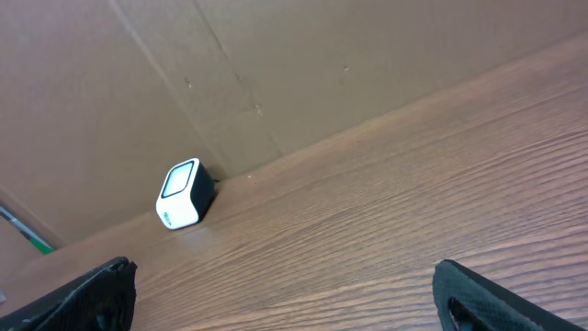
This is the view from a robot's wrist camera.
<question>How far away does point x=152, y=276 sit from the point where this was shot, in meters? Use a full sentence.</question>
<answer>Point x=152, y=276 has a depth from the camera of 0.499 meters.</answer>
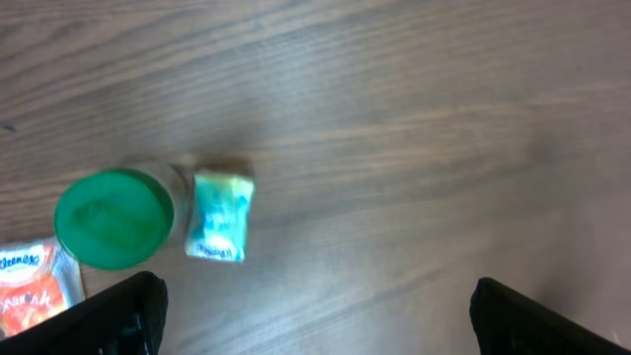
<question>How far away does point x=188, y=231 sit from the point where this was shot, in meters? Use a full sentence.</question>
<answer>Point x=188, y=231 has a depth from the camera of 0.272 meters.</answer>
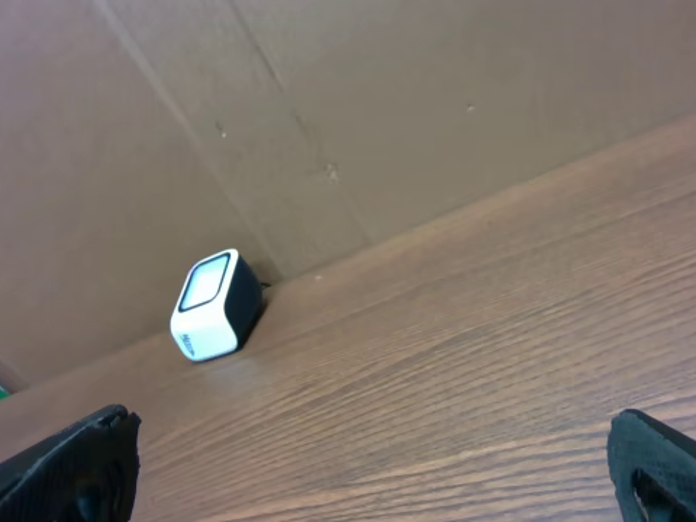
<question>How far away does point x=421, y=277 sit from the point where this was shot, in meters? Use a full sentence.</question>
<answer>Point x=421, y=277 has a depth from the camera of 0.513 meters.</answer>
